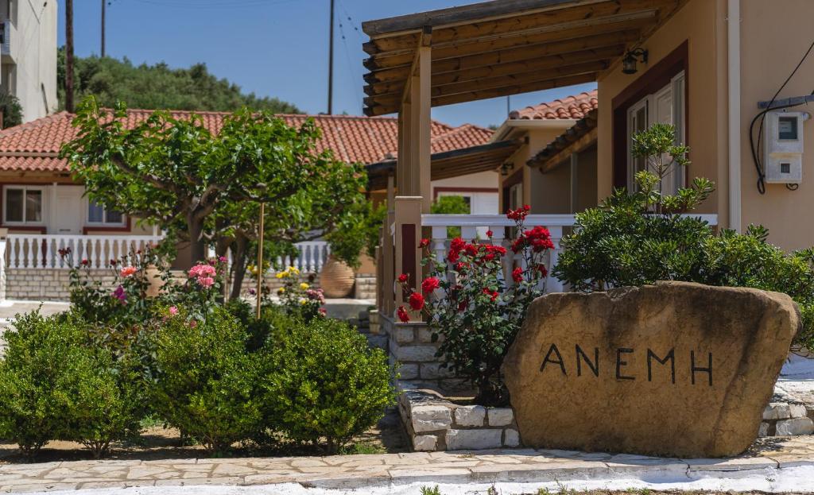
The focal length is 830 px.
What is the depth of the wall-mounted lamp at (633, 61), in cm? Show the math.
Endpoints: (634, 47), (634, 73)
Physical span ≈ 29.9 cm
Span in pixels = 73 - 47 = 26 px
Distance from the camera = focal length × physical span / span in pixels = 830 × 29.9 / 26 = 954.5 cm
